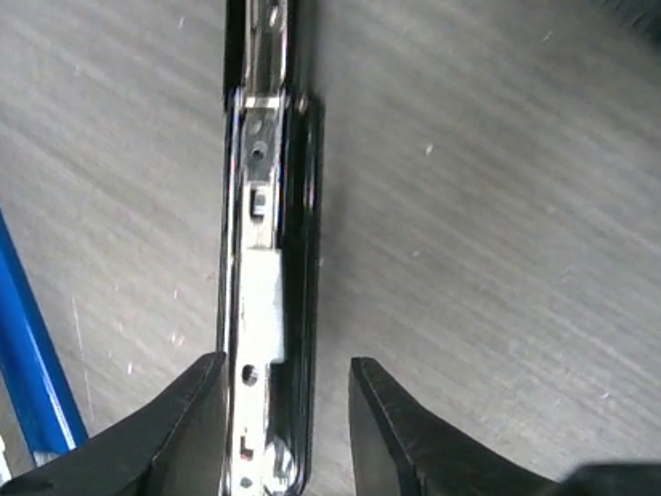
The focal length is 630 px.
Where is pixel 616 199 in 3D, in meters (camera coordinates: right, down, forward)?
(0.093, -0.015, 0.210)

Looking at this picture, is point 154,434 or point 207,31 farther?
point 207,31

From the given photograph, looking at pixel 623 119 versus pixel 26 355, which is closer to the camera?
pixel 623 119

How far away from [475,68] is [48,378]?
19.2 cm

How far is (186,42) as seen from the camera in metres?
0.22

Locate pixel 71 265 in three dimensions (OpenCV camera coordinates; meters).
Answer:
(-0.099, 0.007, 0.236)

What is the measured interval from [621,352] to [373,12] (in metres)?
0.14

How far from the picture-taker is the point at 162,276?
0.762 feet

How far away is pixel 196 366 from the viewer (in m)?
0.13

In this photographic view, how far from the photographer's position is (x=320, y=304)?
0.740 feet

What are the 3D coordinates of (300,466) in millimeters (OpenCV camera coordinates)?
(-10, 77, 218)

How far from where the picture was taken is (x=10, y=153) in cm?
23.5

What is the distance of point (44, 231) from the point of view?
0.24m

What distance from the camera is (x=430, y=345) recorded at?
0.728ft

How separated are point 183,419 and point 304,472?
0.440 ft

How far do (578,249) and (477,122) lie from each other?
0.176 feet

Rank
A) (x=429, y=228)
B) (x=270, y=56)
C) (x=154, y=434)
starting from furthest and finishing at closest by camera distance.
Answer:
(x=429, y=228) → (x=270, y=56) → (x=154, y=434)

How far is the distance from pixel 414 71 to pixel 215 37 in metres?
0.07

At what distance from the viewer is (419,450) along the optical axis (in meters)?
0.09

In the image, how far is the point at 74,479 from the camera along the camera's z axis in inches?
2.88

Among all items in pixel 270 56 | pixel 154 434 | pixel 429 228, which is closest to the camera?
pixel 154 434

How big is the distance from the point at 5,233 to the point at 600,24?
0.725 feet

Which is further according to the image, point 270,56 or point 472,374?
point 472,374
